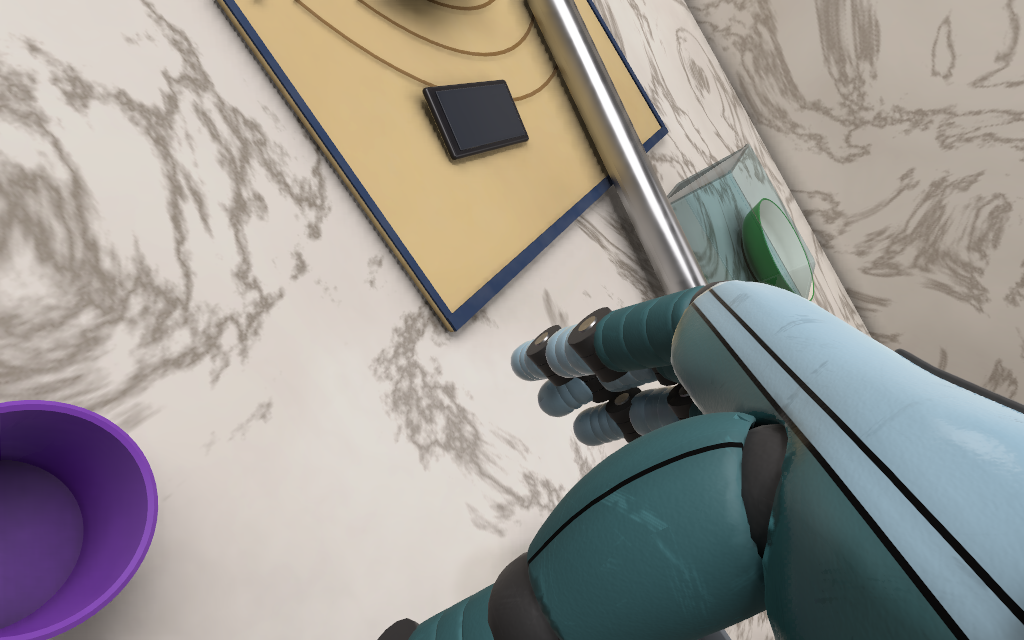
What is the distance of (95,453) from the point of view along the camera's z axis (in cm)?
28.7

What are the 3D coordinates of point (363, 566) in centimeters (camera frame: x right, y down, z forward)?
(-10.1, 16.7, 43.2)

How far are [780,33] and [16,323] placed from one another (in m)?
1.54

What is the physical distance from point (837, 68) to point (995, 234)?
0.52m

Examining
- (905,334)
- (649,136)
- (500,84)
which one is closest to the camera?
(500,84)

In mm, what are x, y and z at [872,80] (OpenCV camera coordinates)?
(792, -526, 1398)

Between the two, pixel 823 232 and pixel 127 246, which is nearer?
pixel 127 246

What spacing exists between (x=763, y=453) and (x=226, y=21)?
1.848ft

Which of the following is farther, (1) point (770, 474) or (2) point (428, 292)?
(2) point (428, 292)

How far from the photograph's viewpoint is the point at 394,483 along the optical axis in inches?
18.58

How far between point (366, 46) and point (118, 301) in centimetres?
34.9

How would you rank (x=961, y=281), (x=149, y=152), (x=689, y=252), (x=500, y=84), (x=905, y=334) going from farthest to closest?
1. (x=905, y=334)
2. (x=961, y=281)
3. (x=689, y=252)
4. (x=500, y=84)
5. (x=149, y=152)

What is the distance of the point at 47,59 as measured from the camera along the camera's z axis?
1.304ft

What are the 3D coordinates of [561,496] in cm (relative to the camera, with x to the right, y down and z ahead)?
(4.6, 16.6, 59.8)

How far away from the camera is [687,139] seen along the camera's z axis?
117.7 centimetres

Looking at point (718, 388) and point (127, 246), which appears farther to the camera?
point (127, 246)

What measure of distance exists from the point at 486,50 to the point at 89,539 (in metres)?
0.64

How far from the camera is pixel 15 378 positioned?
1.083 ft

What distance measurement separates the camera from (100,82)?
0.42 meters

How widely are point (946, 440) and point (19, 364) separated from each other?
40.5 cm

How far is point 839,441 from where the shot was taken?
68mm

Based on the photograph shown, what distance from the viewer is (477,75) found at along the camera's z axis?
28.52 inches

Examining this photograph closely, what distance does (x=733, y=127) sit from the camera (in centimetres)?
141.6
